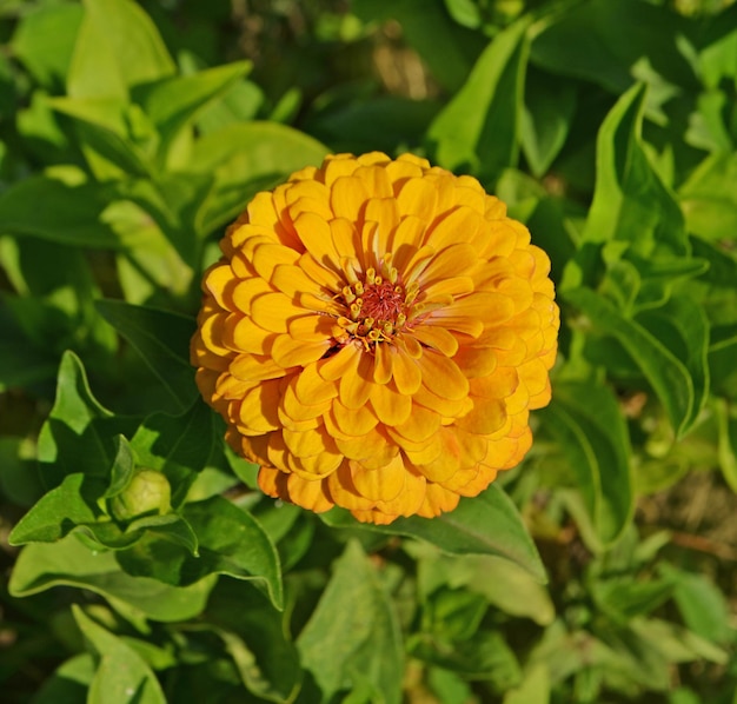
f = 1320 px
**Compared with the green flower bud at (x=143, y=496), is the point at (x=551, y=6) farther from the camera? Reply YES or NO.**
YES

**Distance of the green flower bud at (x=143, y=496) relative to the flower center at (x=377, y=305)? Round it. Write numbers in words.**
seven centimetres

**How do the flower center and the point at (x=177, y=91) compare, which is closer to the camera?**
the flower center

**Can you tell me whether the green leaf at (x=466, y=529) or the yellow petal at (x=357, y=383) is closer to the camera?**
the yellow petal

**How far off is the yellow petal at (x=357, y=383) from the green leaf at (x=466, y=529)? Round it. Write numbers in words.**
six centimetres

